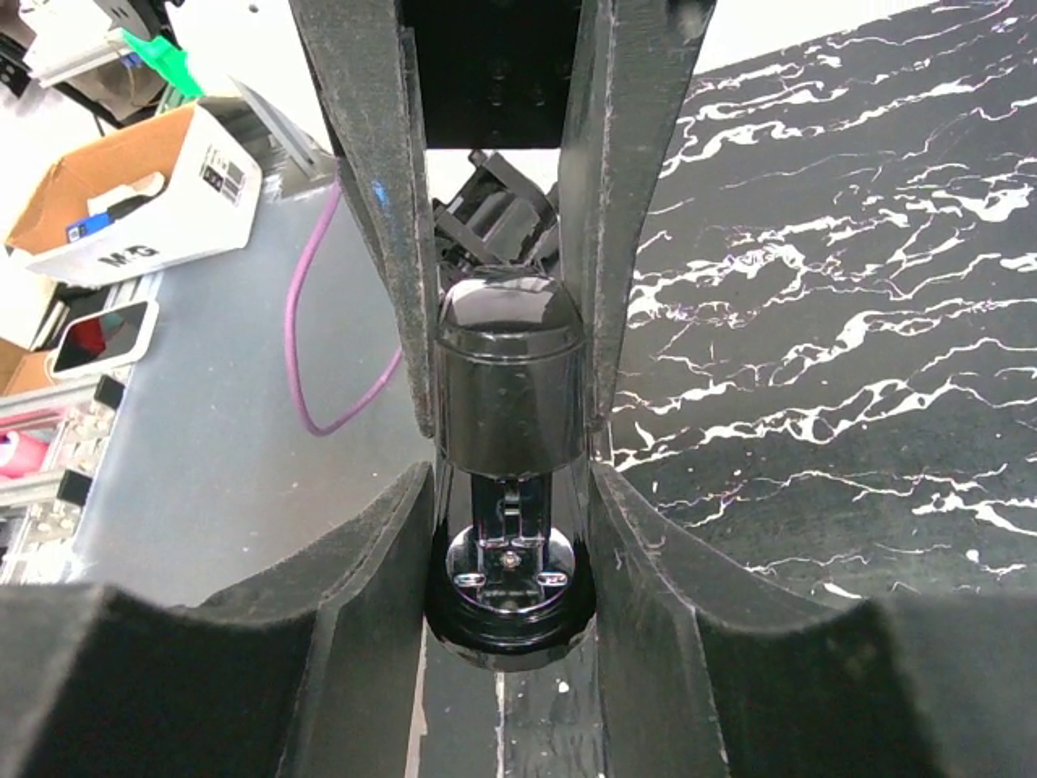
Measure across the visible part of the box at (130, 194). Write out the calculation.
Actual size ≈ 16.9 cm
Edges: (113, 135), (152, 270)
Size in the image = √((152 - 113)² + (270 - 135)²) = 141 px
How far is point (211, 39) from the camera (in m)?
0.398
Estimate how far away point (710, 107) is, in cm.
58.0
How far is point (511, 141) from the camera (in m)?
0.165
